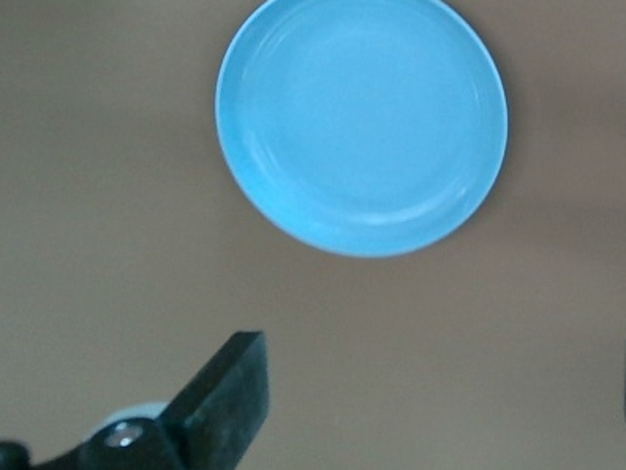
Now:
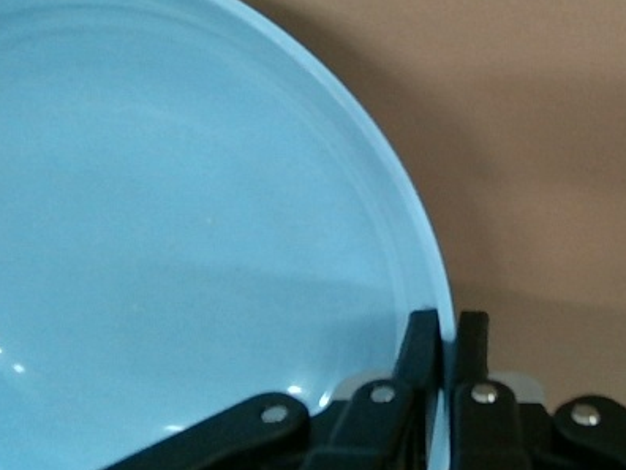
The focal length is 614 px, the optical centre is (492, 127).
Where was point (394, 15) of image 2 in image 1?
out of view
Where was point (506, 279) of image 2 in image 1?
[512, 107]
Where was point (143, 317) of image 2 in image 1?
[360, 121]
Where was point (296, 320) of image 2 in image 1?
[425, 123]
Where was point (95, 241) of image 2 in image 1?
[344, 87]
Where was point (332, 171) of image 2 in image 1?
[445, 60]
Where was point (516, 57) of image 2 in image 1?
[519, 17]
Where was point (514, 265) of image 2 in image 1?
[516, 101]
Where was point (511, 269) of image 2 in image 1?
[515, 103]
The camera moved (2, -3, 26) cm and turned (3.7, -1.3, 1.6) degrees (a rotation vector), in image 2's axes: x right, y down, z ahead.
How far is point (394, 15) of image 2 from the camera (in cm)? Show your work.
Same point in image 1: out of view, so can't triangulate
Depth by eye ≈ 16.1 cm
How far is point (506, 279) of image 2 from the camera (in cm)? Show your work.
Same point in image 1: (512, 107)
Lens distortion: small
Corrected for the turn = (512, 107) rotated by (-3.7, 1.3, -1.6) degrees = (526, 146)
Disparity in y = 146 - 279 = -133 px
Pixels from centre = 146 - 127 = 19 px
Depth = (focal length * move down - pixels from centre * move ahead) / disparity = (614 * (-3) - 19 * 26) / (-133) = (-1842 - 494) / (-133) = -2336 / (-133) = 17.6 cm
